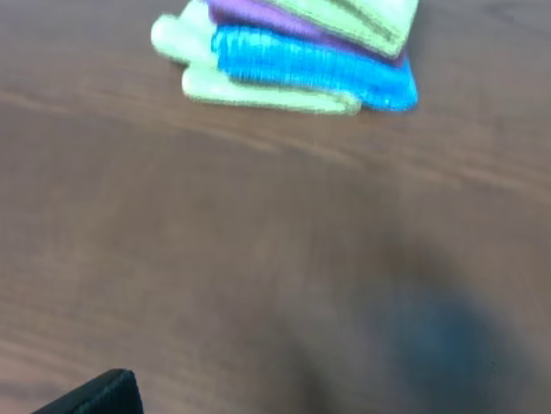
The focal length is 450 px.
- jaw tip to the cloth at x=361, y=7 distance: 0.264 metres.
